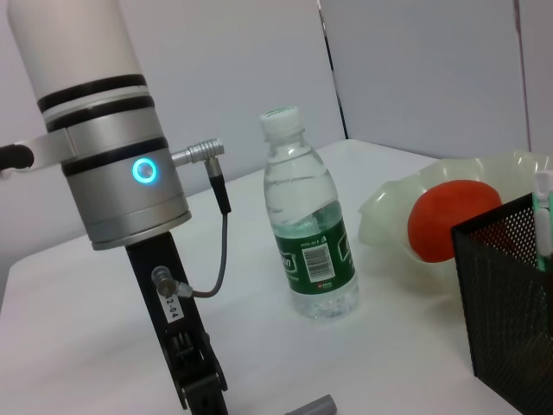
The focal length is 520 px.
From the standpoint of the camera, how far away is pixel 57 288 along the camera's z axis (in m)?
0.662

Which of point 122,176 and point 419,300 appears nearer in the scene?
point 122,176

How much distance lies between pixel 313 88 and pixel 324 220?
555 mm

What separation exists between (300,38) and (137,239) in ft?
2.271

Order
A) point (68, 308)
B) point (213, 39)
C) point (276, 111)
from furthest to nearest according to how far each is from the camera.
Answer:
point (213, 39), point (68, 308), point (276, 111)

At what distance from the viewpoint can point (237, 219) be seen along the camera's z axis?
72.7 centimetres

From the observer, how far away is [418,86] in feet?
2.389

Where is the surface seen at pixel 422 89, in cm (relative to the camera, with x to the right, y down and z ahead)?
(19.1, -16.4, 72.2)

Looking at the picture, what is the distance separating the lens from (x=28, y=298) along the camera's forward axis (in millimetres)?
656

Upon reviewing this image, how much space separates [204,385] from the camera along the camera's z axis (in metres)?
0.290

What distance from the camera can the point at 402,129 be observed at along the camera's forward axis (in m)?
0.802

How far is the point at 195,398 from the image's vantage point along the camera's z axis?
0.289 metres

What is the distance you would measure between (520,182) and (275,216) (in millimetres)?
266

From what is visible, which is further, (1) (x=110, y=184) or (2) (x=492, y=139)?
(2) (x=492, y=139)

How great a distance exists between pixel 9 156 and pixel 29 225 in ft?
2.046

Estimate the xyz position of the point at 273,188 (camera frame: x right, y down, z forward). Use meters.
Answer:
(-0.007, -0.016, 0.409)

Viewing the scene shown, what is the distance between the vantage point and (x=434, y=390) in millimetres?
342

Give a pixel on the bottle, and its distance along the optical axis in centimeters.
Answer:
[310,243], 41.2 centimeters
